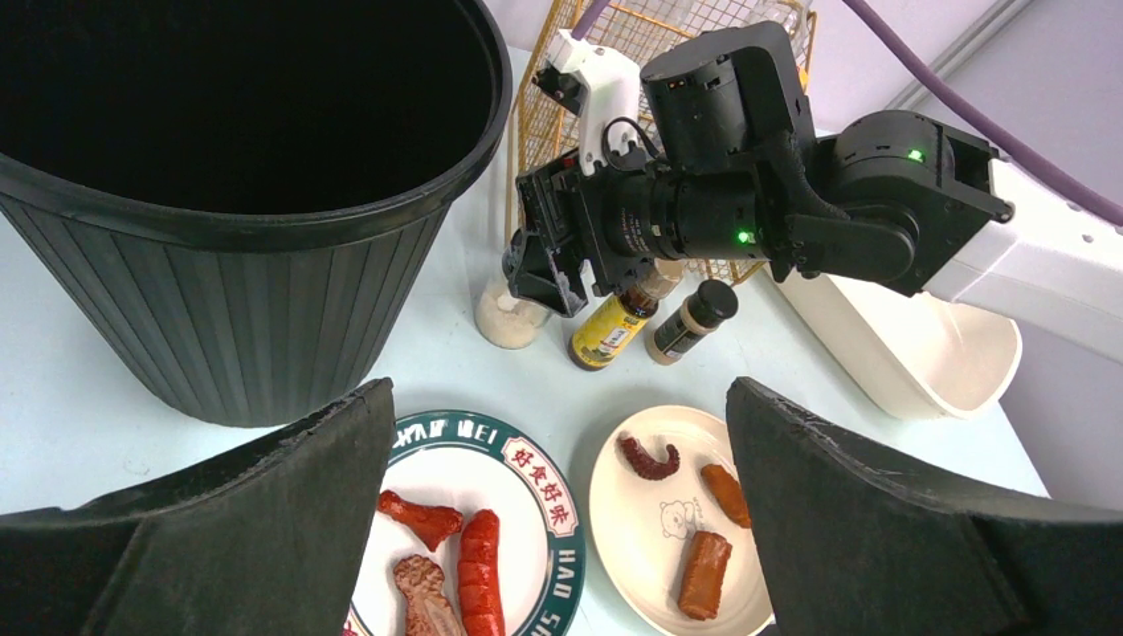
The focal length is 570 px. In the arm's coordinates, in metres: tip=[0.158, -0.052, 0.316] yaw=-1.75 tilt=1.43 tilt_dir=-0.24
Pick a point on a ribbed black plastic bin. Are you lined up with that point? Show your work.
Ribbed black plastic bin: pixel (240, 305)
Where the gripper would land if lowered vertically: (401, 563)
Gap right in the picture ≈ -0.104 m
Gap up in the picture ≈ 0.073 m
Picture right, in the arm's axes = (cos(yaw), sin(yaw)) = (cos(-1.75), sin(-1.75)) = (-0.178, -0.984)
Picture up, in the arm's axes = (-sin(yaw), cos(yaw)) = (0.984, -0.178)
Move = gap right × picture right + gap up × picture up = -0.104 × (-0.178, -0.984) + 0.073 × (0.984, -0.178) = (0.090, 0.089) m
Target = tip + move = (0.158, -0.052) + (0.090, 0.089) = (0.248, 0.037) m
Distance to move = √(0.090² + 0.089²) = 0.127 m
Lined up (within 0.02 m)? 0.127 ≥ 0.02, so no
